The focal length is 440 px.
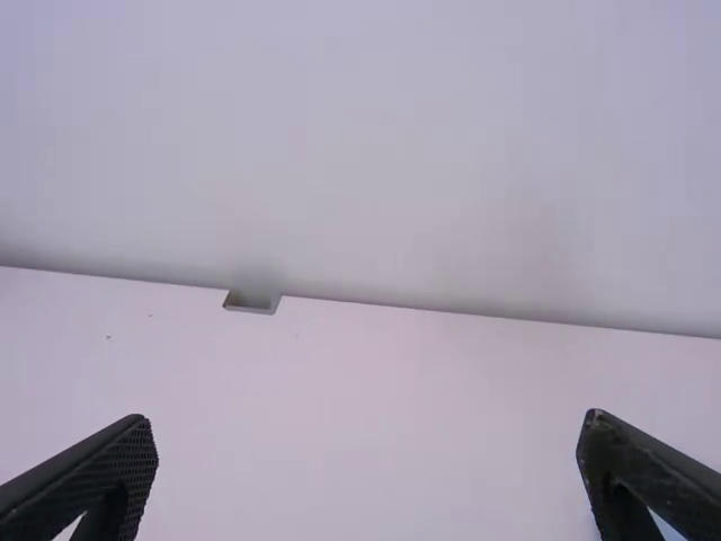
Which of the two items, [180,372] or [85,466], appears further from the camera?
[180,372]

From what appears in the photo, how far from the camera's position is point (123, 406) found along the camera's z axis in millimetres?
426

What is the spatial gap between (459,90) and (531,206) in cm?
13.6

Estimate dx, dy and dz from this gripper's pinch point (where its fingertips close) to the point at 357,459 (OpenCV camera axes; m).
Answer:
(-0.004, 0.126, 0.292)

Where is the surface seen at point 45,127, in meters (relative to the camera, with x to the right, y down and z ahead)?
(-0.329, -0.154, 0.454)

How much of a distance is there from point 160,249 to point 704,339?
0.64 meters

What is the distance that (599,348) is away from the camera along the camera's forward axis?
0.47 meters

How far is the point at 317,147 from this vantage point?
16.68 inches

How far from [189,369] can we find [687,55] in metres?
0.51

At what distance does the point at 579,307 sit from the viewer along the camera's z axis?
0.50m

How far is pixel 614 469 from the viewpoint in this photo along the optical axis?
0.08 metres

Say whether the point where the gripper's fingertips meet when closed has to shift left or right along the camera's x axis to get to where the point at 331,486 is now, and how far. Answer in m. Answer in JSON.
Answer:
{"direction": "left", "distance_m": 0.026}

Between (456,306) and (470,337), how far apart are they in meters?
0.06

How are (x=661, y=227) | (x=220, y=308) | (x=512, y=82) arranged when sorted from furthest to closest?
(x=220, y=308)
(x=661, y=227)
(x=512, y=82)

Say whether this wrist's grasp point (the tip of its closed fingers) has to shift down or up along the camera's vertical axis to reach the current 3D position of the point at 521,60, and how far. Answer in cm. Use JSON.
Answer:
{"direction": "up", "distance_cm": 20.5}

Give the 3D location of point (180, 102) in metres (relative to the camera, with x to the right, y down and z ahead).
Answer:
(-0.171, -0.164, 0.414)

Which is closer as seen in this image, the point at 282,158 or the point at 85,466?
the point at 85,466

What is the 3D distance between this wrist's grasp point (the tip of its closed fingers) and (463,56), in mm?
342

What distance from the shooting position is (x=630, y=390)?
0.43m

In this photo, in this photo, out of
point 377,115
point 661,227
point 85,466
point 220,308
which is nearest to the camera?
point 85,466

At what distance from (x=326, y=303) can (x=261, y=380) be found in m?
0.12

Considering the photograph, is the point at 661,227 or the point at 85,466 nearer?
the point at 85,466

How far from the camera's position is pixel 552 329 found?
0.49 m

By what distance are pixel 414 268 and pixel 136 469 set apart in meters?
0.43

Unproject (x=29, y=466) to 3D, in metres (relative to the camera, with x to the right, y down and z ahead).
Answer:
(-0.291, 0.167, 0.384)

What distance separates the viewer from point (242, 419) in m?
0.41

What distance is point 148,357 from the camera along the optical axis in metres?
0.47
